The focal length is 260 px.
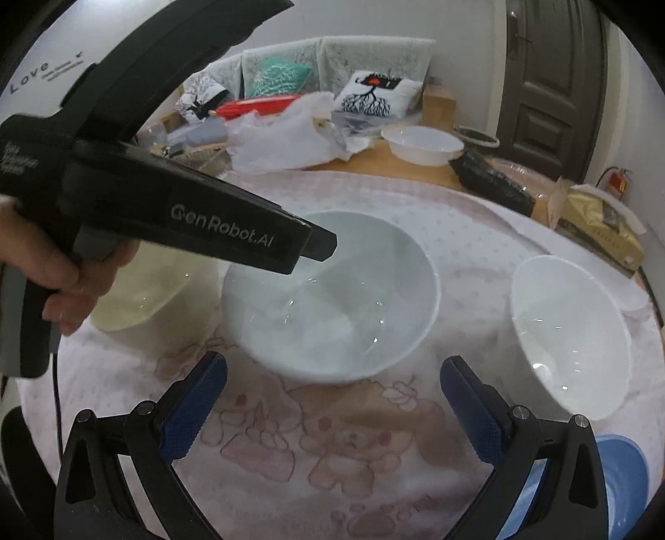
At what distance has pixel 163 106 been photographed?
4.362 ft

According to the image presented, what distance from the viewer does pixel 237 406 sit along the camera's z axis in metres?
0.143

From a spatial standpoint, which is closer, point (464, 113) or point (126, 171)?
point (126, 171)

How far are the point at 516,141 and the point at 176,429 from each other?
2.101 metres

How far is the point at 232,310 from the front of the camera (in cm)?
12.8

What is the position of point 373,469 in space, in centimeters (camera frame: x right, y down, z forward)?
(2.3, 10.5, 11.4)

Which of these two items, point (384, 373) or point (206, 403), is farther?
point (384, 373)

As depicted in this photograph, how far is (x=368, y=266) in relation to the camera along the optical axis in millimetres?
167

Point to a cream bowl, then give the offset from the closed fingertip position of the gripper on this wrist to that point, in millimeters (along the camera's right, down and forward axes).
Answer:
[141,298], offset (-181, -21, 64)

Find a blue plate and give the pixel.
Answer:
(624, 477)

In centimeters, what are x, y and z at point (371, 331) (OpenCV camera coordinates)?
(2.4, 2.9, 15.1)

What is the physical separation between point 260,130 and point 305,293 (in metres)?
0.238

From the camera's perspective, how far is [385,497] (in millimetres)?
100

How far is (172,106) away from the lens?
1392 mm

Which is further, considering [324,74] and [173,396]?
[324,74]

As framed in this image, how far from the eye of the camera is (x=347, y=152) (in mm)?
348

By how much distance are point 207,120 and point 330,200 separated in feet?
5.596

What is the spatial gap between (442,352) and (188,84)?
2.253 metres

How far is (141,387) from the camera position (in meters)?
0.147
